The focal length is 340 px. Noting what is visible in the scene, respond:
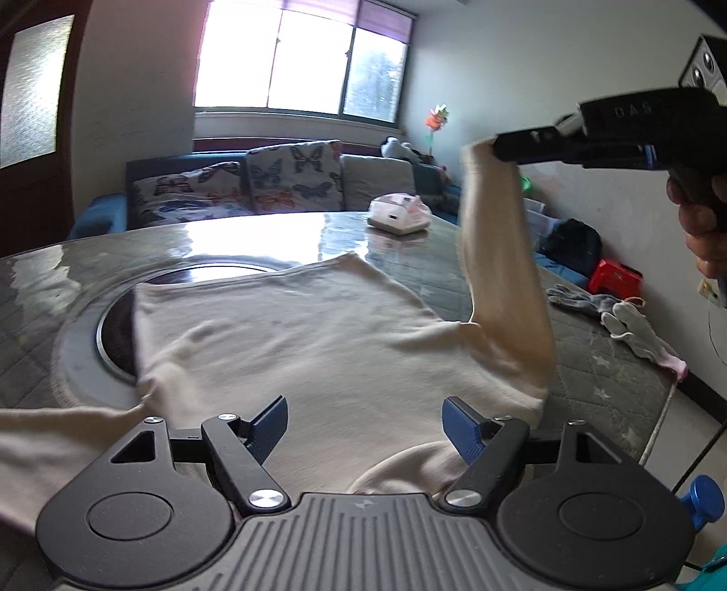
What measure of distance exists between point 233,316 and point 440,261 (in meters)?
0.340

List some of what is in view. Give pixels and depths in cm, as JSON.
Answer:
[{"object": "table", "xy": [255, 232], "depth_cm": 54.0}, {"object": "round dark inset", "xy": [113, 328], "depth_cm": 26.1}, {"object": "pink-and-white tissue pack", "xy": [400, 213], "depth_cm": 61.1}]

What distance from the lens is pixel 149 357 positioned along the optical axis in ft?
0.735

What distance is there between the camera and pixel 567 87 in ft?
5.292

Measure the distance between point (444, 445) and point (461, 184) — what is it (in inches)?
111.14

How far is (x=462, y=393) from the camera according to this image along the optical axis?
24.4cm

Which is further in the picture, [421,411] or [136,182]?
[136,182]

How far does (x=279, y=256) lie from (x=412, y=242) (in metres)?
0.256

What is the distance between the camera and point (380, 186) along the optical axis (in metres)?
2.142

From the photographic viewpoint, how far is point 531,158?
16.9cm

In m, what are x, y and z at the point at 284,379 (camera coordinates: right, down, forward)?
(-0.059, 0.043, 0.240)

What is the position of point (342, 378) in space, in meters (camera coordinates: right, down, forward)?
(-0.017, 0.044, 0.248)

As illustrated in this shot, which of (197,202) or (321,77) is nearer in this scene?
(197,202)

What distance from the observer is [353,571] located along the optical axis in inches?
1.60

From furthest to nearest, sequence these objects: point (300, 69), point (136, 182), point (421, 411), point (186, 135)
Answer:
point (300, 69)
point (186, 135)
point (136, 182)
point (421, 411)

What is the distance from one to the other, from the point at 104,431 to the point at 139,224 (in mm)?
1621

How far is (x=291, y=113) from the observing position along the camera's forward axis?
242.6cm

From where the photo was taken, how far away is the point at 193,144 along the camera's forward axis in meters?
1.626
